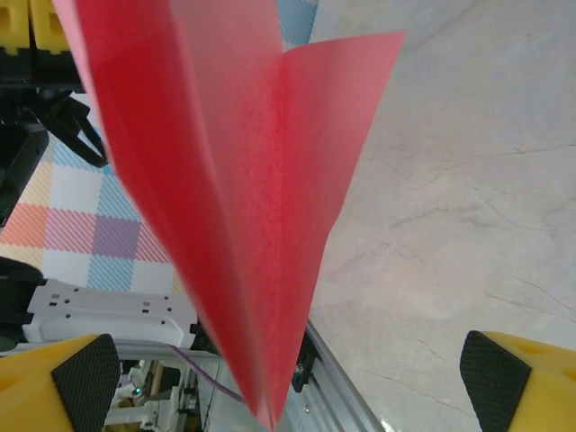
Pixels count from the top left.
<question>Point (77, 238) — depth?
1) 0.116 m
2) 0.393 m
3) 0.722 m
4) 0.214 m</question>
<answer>3</answer>
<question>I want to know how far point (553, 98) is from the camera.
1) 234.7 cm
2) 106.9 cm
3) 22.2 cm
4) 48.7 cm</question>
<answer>3</answer>
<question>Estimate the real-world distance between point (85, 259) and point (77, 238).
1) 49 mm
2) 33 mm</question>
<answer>1</answer>
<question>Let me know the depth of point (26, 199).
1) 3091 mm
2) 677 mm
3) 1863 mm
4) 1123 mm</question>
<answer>2</answer>
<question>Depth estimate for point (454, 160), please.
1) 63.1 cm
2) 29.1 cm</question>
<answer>2</answer>
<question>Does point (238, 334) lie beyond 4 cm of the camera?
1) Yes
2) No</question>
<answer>1</answer>
